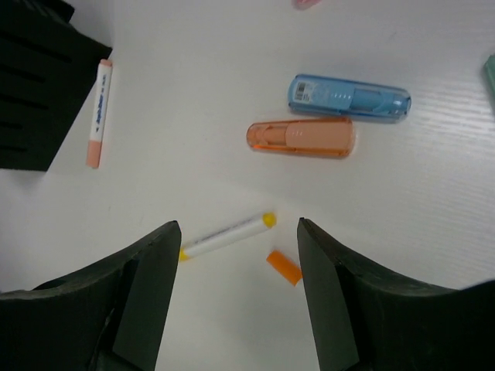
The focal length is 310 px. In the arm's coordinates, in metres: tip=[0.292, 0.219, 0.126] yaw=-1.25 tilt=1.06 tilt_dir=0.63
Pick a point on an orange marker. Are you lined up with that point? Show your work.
Orange marker: at (302, 137)
Where the gripper would land if lowered straight down: (305, 224)
Gap right in the image ≈ 0.004 m
Gap up in the image ≈ 0.064 m
Image right, in the arm's axes = (cos(yaw), sin(yaw)) = (cos(-1.25), sin(-1.25)) = (0.315, -0.949)
Image up, in the arm's axes = (-sin(yaw), cos(yaw)) = (0.949, 0.315)
Move = gap right × image right + gap up × image up = 0.004 × (0.315, -0.949) + 0.064 × (0.949, 0.315) = (0.062, 0.016) m
Target = tip + move = (0.292, 0.219) + (0.062, 0.016) = (0.354, 0.235) m
Length of the move = √(0.062² + 0.016²) = 0.064 m
Lined up (within 0.02 m)? 0.064 ≥ 0.02, so no
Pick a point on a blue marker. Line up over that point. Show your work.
Blue marker: at (349, 98)
Where the gripper would land if lowered straight down: (305, 224)
Gap right in the image ≈ 0.040 m
Gap up in the image ≈ 0.087 m
Image right, in the arm's axes = (cos(yaw), sin(yaw)) = (cos(-1.25), sin(-1.25)) = (0.315, -0.949)
Image up, in the arm's axes = (-sin(yaw), cos(yaw)) = (0.949, 0.315)
Move = gap right × image right + gap up × image up = 0.040 × (0.315, -0.949) + 0.087 × (0.949, 0.315) = (0.095, -0.011) m
Target = tip + move = (0.292, 0.219) + (0.095, -0.011) = (0.387, 0.208) m
Length of the move = √(0.095² + (-0.011)²) = 0.096 m
Lined up before the move (within 0.02 m)? 0.096 ≥ 0.02, so no
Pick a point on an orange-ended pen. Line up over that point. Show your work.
Orange-ended pen: at (284, 267)
Where the gripper would land if lowered straight down: (305, 224)
Gap right in the image ≈ -0.016 m
Gap up in the image ≈ -0.034 m
Image right, in the arm's axes = (cos(yaw), sin(yaw)) = (cos(-1.25), sin(-1.25)) = (0.315, -0.949)
Image up, in the arm's axes = (-sin(yaw), cos(yaw)) = (0.949, 0.315)
Move = gap right × image right + gap up × image up = -0.016 × (0.315, -0.949) + (-0.034) × (0.949, 0.315) = (-0.037, 0.004) m
Target = tip + move = (0.292, 0.219) + (-0.037, 0.004) = (0.255, 0.223) m
Length of the move = √((-0.037)² + 0.004²) = 0.037 m
Lined up before the move (within 0.02 m)? 0.037 ≥ 0.02, so no
